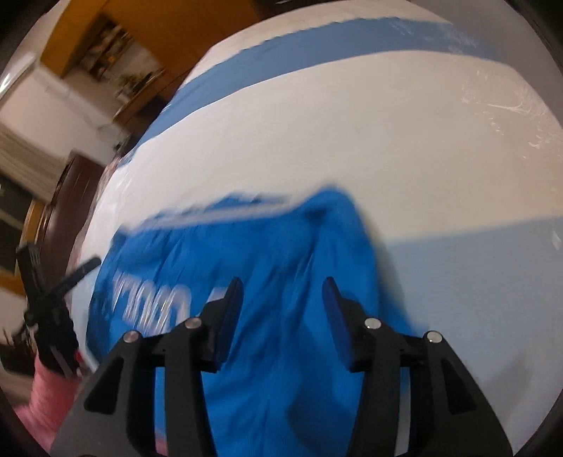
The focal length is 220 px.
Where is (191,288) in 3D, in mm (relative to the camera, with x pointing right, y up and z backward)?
(-91, -56, -201)

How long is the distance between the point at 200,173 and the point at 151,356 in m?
0.294

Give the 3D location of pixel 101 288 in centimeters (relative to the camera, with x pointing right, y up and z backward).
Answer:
(-31.9, -9.9, -27.6)

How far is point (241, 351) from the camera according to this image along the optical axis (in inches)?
6.16

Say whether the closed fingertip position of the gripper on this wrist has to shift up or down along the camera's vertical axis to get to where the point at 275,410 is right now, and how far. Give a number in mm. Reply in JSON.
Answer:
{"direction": "down", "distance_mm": 104}

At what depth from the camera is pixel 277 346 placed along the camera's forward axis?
0.151 meters

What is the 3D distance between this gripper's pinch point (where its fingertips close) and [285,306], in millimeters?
36

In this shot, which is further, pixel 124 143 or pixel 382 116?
pixel 124 143

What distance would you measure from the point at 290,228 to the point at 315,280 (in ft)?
0.158

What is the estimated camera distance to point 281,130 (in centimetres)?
26.7

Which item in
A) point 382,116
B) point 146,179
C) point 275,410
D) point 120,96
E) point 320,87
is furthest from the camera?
point 120,96

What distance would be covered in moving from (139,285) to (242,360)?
0.183 metres

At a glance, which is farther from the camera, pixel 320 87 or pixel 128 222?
pixel 128 222

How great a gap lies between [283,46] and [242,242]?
1.657 ft

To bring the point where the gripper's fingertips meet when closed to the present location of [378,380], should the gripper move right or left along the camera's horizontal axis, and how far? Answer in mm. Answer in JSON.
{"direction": "right", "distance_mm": 28}

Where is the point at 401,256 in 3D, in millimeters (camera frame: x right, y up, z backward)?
(99, -20, -160)

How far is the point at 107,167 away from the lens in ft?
5.855

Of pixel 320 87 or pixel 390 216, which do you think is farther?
pixel 320 87

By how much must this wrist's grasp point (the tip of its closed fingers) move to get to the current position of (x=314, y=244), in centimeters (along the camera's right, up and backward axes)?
(2.4, 2.7, -4.0)

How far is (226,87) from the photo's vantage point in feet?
1.302

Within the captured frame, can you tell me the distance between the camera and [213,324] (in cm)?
8.0

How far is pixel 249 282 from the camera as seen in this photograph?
6.95 inches

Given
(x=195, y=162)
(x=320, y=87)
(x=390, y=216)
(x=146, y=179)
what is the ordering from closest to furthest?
1. (x=390, y=216)
2. (x=320, y=87)
3. (x=195, y=162)
4. (x=146, y=179)

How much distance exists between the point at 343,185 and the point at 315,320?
12.8 cm

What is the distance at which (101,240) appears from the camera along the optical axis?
17.47 inches

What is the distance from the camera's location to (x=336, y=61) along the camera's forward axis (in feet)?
0.934

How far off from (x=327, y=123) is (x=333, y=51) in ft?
0.757
